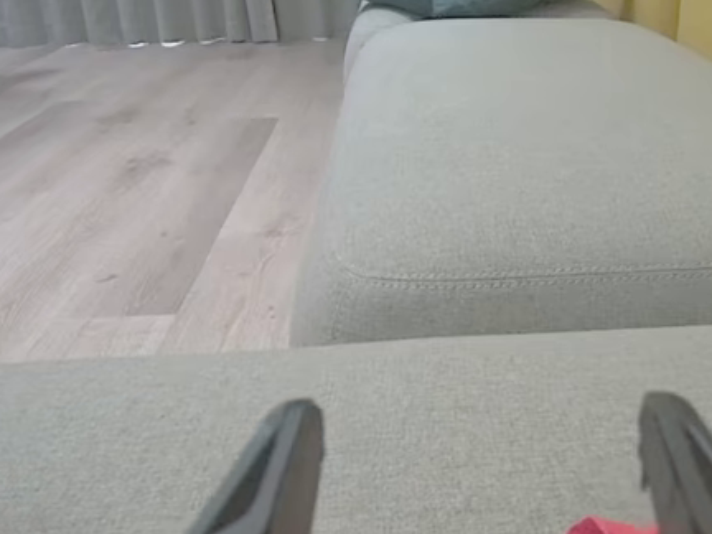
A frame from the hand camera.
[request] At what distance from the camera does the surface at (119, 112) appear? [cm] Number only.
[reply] 256.1
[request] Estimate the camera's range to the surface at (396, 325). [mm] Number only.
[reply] 560
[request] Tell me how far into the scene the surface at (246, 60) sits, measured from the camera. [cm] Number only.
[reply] 327.5
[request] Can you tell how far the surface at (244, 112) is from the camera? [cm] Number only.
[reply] 251.4
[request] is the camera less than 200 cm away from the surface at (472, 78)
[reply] yes
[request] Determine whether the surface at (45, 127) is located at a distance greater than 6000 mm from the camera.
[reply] no
